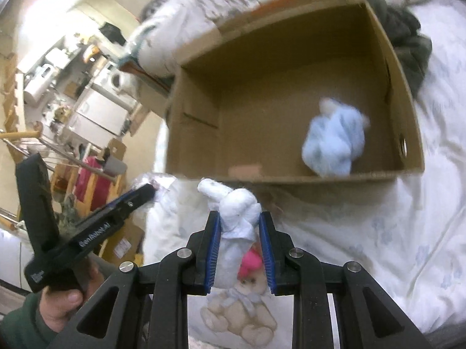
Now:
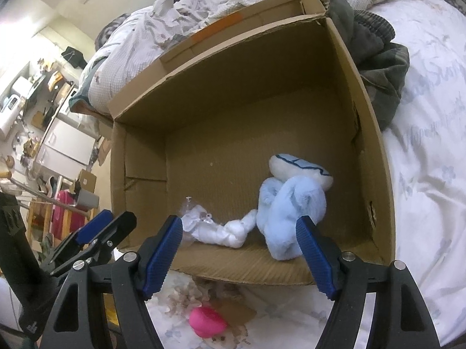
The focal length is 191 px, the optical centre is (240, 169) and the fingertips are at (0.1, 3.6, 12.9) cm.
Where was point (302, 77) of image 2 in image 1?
[345, 48]
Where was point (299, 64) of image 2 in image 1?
[343, 36]
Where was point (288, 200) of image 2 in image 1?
[339, 122]
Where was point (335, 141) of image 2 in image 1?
[371, 98]
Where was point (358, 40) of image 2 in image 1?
[390, 25]
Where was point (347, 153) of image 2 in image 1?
[380, 108]
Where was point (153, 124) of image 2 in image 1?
[213, 75]
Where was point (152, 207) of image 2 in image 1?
[204, 148]
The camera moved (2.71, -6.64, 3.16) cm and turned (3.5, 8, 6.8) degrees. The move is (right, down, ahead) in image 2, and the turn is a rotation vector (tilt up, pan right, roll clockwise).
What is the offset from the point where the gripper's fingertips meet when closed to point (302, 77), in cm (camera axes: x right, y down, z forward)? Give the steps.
Same point in image 1: (345, 48)
Lens distortion: too large to triangulate
Depth ≈ 18.6 cm
Right of the camera ≈ 6.9 cm
Down from the camera ≈ -10.1 cm
Offset = (right, down, depth) − fingertips = (6.9, -10.1, 18.6) − (0.1, 3.6, 12.9) = (6.8, -13.7, 5.7) cm
Between the fingers? no
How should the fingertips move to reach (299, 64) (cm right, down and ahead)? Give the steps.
Same point in image 1: (343, 36)
Lens distortion: too large to triangulate
Depth ≈ 16.2 cm
Right of the camera ≈ 5.9 cm
Down from the camera ≈ -10.4 cm
Offset = (right, down, depth) − fingertips = (5.9, -10.4, 16.2) − (0.1, 3.6, 12.9) = (5.8, -14.0, 3.3) cm
Between the fingers? no
